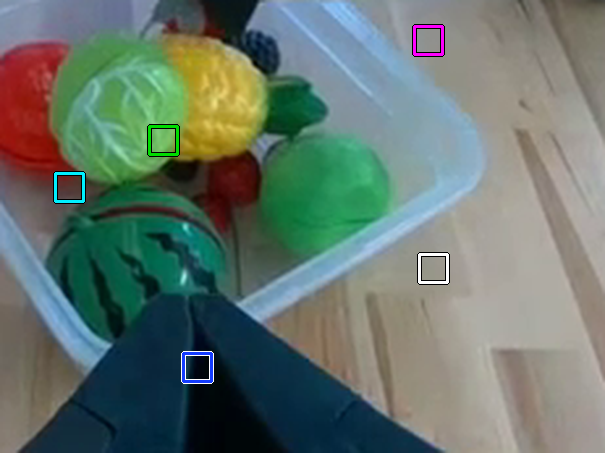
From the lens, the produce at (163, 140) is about 0.289 m away.
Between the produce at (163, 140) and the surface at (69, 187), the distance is 0.080 m.
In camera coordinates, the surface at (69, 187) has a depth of 0.350 m.
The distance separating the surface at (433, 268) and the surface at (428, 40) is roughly 0.148 m.
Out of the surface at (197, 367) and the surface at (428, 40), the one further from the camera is the surface at (428, 40).
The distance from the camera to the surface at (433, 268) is 0.391 m.
